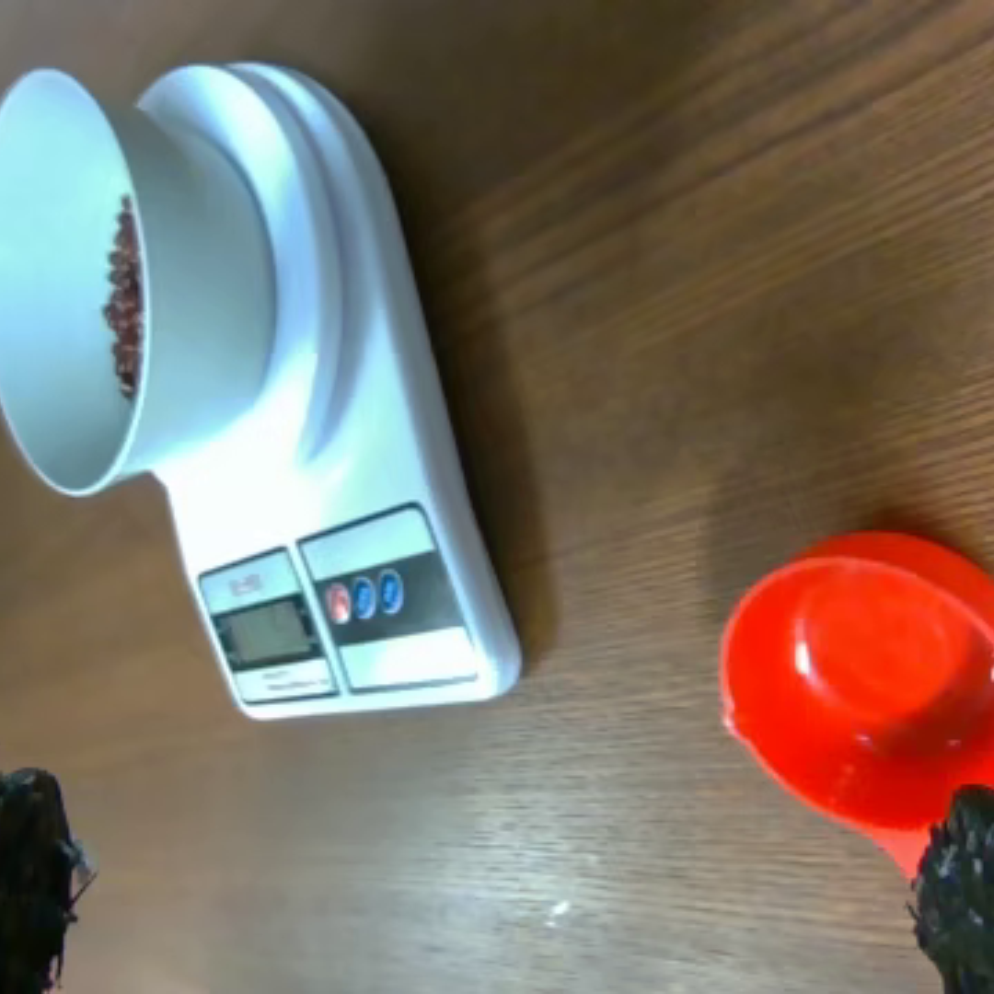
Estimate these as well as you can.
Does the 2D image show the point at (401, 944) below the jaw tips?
Yes.
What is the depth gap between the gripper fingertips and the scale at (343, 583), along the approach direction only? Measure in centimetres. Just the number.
18.4
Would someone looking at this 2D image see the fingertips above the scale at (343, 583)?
No.
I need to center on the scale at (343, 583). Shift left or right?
left
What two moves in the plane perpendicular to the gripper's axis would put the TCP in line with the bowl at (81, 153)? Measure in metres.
0.139 left and 0.053 up
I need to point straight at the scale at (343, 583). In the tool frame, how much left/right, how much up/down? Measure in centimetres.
5.6 left and 7.8 down
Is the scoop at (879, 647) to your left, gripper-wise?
No.
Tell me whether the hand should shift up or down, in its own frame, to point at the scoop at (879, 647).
down
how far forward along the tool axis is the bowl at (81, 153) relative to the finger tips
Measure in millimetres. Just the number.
231
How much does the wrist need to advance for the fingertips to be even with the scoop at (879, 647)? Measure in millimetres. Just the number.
84
